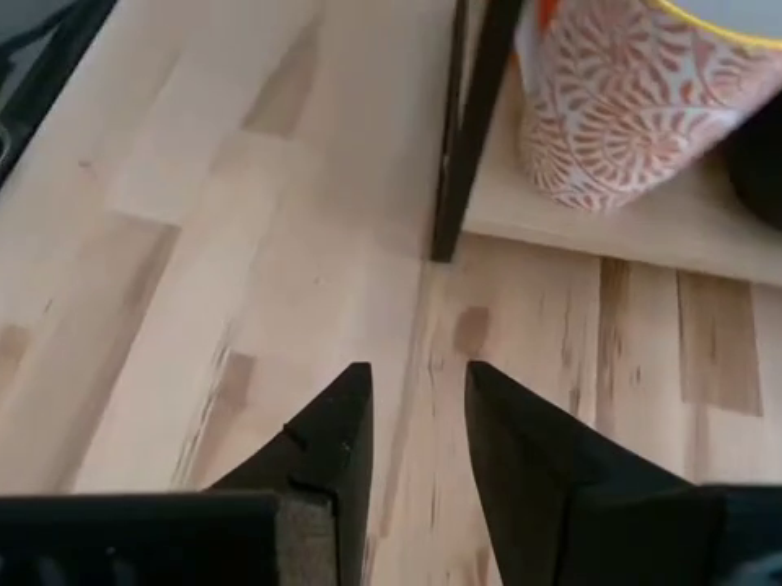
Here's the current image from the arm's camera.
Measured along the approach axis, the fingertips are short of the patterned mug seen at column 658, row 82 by 81 mm.
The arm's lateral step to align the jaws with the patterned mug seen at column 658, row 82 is 78 mm to the right.
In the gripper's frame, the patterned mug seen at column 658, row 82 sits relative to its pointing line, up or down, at 60 mm up.
